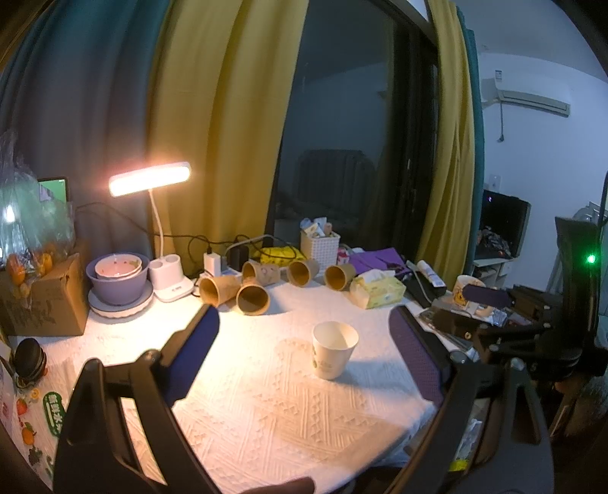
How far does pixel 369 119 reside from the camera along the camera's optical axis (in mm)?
1076

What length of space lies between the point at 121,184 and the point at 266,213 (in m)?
0.419

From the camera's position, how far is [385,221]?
51.36 inches

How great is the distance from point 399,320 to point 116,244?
62.7cm

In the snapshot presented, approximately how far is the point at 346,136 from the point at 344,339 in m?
0.961

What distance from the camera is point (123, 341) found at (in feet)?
1.019

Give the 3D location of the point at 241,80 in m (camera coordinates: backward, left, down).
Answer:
(-0.448, 0.148, -0.403)

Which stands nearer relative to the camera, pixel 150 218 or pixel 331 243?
pixel 150 218

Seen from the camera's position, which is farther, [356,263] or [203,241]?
[356,263]

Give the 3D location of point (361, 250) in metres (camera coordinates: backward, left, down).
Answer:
(-0.910, -0.236, 0.019)

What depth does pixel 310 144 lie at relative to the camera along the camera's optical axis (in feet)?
3.010

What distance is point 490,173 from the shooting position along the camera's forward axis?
4.722 feet

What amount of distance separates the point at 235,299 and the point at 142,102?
0.506m

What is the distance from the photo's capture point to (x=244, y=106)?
48.2 centimetres

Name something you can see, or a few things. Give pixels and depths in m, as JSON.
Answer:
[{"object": "white paper cup", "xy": [333, 354], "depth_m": 0.306}, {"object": "white textured tablecloth", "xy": [266, 418], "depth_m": 0.251}]

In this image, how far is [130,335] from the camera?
33.2 cm

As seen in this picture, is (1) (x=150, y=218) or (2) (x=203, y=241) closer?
(1) (x=150, y=218)

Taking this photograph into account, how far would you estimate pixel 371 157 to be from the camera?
3.805 ft
